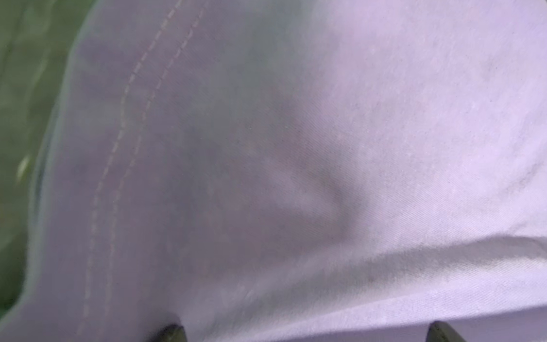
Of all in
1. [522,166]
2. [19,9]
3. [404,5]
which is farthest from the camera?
[522,166]

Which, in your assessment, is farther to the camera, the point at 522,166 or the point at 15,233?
the point at 522,166

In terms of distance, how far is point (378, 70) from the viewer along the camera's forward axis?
0.104 meters

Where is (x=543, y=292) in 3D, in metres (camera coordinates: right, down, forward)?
(0.131, 0.055, 0.145)

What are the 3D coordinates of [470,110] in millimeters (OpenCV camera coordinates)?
(76, -22, 118)

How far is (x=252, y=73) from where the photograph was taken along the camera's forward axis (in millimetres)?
96

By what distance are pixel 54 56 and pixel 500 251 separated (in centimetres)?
16.6

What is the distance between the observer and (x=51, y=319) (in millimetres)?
87

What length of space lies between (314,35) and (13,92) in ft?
0.253

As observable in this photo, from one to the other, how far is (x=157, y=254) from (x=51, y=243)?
24 mm

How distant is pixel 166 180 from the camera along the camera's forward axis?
94 millimetres

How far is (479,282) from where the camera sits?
0.419 ft

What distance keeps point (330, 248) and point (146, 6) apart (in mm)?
87

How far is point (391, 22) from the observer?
0.103m

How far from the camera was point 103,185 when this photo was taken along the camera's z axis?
0.089 metres

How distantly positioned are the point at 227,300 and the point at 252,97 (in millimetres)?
57

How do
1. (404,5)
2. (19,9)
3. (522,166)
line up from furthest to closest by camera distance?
(522,166)
(404,5)
(19,9)

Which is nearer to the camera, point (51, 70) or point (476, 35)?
point (51, 70)

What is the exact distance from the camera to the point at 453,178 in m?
0.117

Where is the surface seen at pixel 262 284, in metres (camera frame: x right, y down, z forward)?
(-0.003, 0.033, 0.104)

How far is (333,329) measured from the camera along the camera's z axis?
0.381ft
